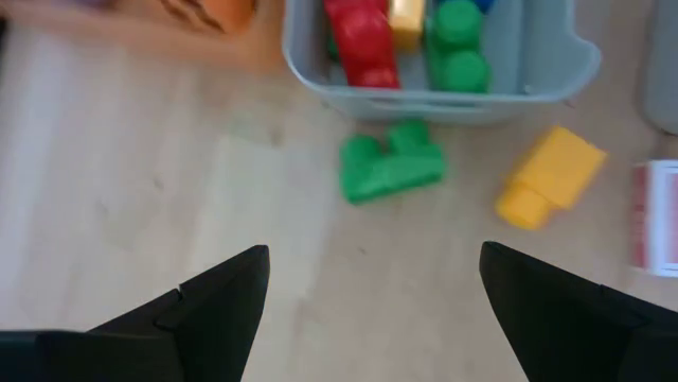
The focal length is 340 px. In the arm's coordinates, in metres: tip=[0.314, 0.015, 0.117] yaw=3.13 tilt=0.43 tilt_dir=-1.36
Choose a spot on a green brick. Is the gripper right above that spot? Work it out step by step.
Green brick: at (391, 167)
Where the gripper would land: (375, 237)
Gap right in the image ≈ 0.011 m
Gap up in the image ≈ 0.042 m
Image right, in the arm's axes = (cos(yaw), sin(yaw)) = (cos(3.13), sin(3.13)) = (-1.000, 0.012)
Image up, in the arm's axes = (-sin(yaw), cos(yaw)) = (-0.012, -1.000)
Move = gap right · image right + gap up · image up = 0.011 · (-1.000, 0.012) + 0.042 · (-0.012, -1.000) = (-0.012, -0.042) m
New position = tip + move = (0.314, 0.015) + (-0.012, -0.042) = (0.302, -0.027) m
Distance to move = √((-0.012)² + (-0.042)²) = 0.044 m
Lined up (within 0.02 m)? 0.044 ≥ 0.02, so no
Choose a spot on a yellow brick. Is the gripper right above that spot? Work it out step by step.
Yellow brick: at (550, 175)
Where the gripper would land: (375, 237)
Gap right in the image ≈ 0.098 m
Gap up in the image ≈ 0.036 m
Image right, in the arm's axes = (cos(yaw), sin(yaw)) = (cos(3.13), sin(3.13)) = (-1.000, 0.012)
Image up, in the arm's axes = (-sin(yaw), cos(yaw)) = (-0.012, -1.000)
Move = gap right · image right + gap up · image up = 0.098 · (-1.000, 0.012) + 0.036 · (-0.012, -1.000) = (-0.098, -0.035) m
New position = tip + move = (0.314, 0.015) + (-0.098, -0.035) = (0.216, -0.020) m
Distance to move = √((-0.098)² + (-0.035)²) = 0.104 m
Lined up (within 0.02 m)? 0.104 ≥ 0.02, so no
